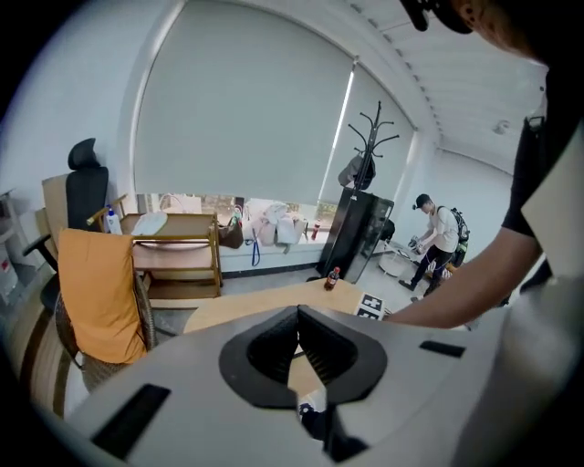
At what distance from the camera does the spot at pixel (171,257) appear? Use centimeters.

It's roughly 69.2 cm from the lens.

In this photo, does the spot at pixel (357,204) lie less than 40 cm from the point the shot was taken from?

No

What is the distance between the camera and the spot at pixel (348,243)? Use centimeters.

Close to 121.4 cm.

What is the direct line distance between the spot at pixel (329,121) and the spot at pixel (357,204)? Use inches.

It's about 34.7 in.

